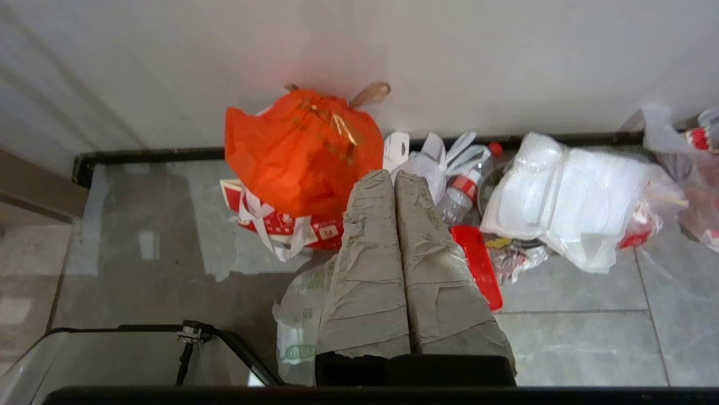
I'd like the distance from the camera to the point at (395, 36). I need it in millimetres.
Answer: about 508 mm
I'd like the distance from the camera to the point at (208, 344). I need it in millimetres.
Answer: about 469 mm
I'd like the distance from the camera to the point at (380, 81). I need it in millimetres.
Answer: about 602 mm
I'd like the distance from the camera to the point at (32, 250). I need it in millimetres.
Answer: about 790 mm
